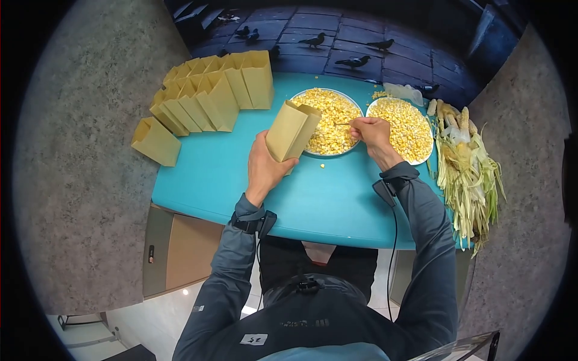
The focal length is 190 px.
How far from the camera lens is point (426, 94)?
1.730 ft

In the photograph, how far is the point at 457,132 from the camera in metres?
0.434

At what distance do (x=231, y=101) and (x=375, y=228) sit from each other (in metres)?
0.552

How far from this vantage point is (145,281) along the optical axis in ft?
1.429

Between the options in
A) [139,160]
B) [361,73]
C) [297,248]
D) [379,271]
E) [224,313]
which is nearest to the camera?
[224,313]

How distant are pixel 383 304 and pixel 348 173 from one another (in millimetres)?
1131

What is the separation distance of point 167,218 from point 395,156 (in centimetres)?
79.7

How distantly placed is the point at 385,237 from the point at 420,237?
0.118 metres

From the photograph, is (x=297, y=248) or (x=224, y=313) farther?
(x=297, y=248)

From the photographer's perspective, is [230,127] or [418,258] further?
[230,127]

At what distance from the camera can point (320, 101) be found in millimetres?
505

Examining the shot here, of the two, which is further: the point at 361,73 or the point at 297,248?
the point at 297,248

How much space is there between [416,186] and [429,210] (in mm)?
59

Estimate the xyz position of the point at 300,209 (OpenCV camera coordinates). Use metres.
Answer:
(0.015, 0.075, 0.477)

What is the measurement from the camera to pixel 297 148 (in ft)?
1.448

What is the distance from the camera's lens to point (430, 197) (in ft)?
1.033

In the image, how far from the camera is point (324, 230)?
45.5cm

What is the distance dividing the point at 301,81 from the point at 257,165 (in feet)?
1.326

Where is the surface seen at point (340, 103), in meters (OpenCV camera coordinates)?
(0.137, -0.233, 0.511)

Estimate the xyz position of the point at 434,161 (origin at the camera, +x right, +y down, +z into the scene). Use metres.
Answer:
(0.456, -0.064, 0.478)

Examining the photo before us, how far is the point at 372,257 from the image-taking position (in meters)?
0.659

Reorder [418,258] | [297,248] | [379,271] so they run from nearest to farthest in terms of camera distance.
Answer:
1. [418,258]
2. [297,248]
3. [379,271]

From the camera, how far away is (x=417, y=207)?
1.078 feet
